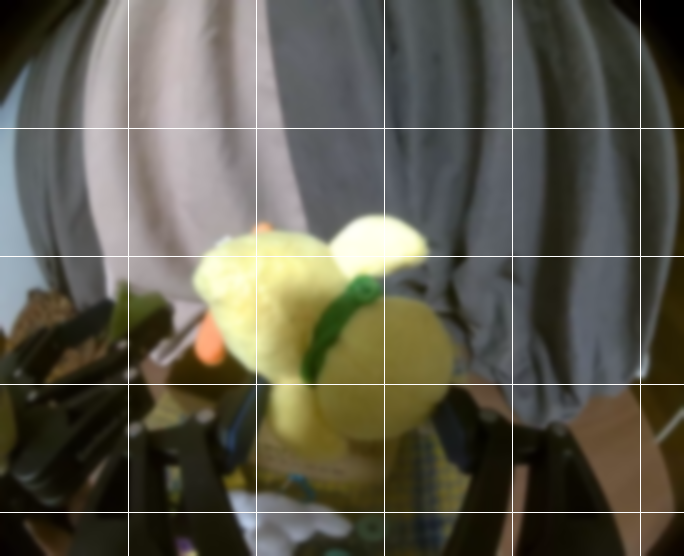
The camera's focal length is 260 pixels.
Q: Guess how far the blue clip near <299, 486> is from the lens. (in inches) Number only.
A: 10.1
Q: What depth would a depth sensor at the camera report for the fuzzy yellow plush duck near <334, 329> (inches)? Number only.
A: 3.6
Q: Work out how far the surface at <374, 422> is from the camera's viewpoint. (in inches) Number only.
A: 3.3
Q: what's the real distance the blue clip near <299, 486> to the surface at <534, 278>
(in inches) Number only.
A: 18.7
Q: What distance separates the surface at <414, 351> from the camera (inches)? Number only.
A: 3.3
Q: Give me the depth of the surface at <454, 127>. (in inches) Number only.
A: 12.8
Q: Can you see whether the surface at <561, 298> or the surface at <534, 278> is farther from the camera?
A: surface at <534, 278>
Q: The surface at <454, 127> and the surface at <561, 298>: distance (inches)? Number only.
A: 11.8
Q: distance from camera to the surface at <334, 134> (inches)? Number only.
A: 11.6
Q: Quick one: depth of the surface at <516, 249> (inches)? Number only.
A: 11.6
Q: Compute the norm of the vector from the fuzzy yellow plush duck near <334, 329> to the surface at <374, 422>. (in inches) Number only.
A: 1.4
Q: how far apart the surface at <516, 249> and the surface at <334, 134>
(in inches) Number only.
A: 11.1
